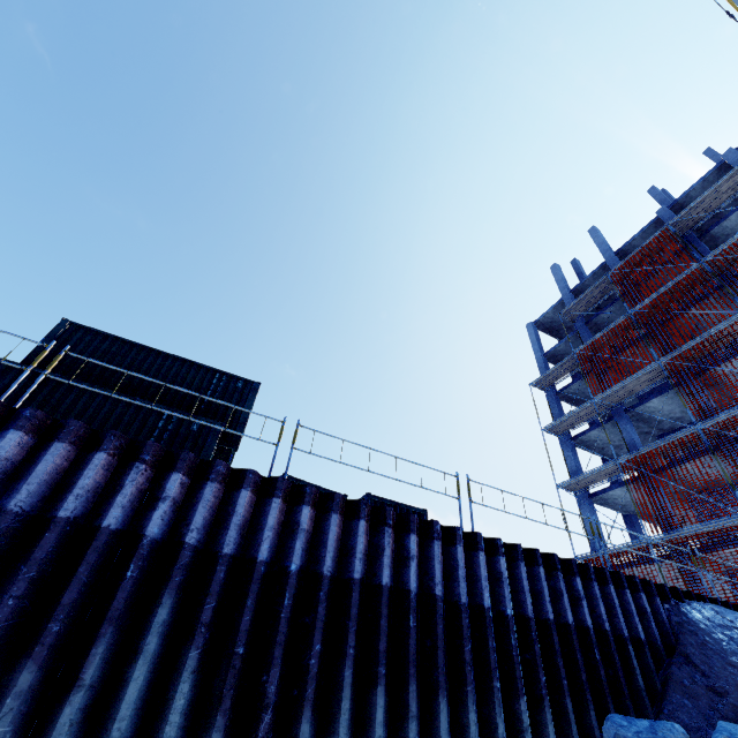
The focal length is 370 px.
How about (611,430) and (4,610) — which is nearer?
(4,610)

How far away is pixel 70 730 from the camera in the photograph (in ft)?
12.0

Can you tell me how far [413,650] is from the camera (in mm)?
5438

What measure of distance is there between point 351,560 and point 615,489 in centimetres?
2172

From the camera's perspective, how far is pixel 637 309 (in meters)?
21.7

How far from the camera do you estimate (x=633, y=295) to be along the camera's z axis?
24547 mm

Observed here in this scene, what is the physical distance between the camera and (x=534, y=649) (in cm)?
632

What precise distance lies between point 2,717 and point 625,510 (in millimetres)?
28587

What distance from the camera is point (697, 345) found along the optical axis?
59.3ft

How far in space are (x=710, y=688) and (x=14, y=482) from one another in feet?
38.4

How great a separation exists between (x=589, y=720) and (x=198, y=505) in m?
7.22

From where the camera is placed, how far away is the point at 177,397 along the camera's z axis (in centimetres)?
1123

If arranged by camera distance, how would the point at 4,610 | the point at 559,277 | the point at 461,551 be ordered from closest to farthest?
the point at 4,610 → the point at 461,551 → the point at 559,277

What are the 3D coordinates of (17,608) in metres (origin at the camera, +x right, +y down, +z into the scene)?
(-3.76, 2.56, 3.95)

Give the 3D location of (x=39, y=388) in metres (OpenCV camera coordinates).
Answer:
(-7.64, 0.44, 8.56)

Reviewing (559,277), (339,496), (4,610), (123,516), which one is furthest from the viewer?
(559,277)

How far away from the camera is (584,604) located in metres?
7.34

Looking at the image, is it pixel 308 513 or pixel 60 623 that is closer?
pixel 60 623

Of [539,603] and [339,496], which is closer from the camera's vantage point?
[339,496]

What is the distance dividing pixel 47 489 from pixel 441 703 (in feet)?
19.8

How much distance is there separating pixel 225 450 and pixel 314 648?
736cm

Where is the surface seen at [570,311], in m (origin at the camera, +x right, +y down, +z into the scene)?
(14.89, -4.22, 27.31)

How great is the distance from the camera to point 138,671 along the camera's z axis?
4.05 meters
